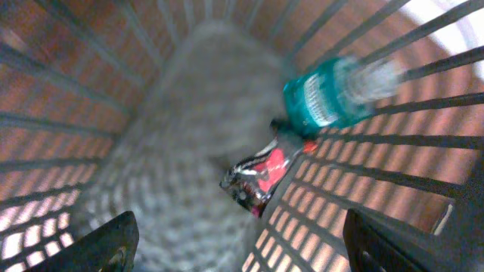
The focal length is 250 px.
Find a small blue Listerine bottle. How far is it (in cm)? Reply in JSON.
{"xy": [331, 95], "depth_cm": 23.8}
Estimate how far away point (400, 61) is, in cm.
23.4
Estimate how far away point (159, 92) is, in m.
0.332
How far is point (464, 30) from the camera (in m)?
0.178
